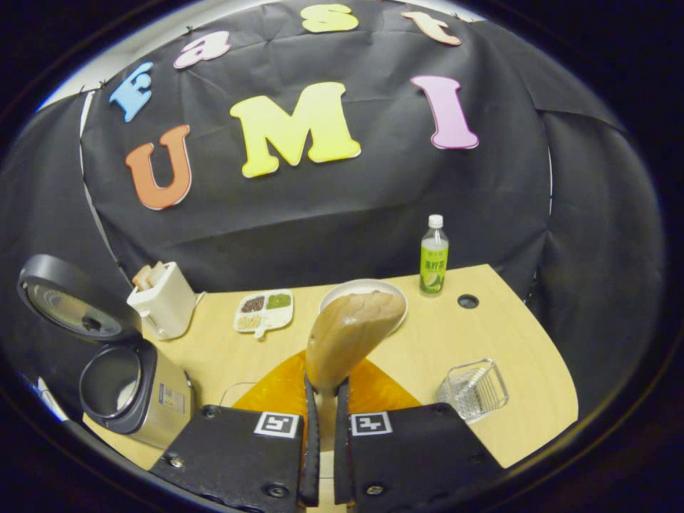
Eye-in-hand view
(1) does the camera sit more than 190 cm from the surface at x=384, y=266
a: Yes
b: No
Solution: b: No
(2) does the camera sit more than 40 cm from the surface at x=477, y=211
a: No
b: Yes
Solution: b: Yes
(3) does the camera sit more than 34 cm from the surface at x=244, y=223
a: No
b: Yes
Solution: b: Yes
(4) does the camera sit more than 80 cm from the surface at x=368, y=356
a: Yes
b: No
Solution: b: No
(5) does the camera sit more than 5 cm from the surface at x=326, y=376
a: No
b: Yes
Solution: b: Yes
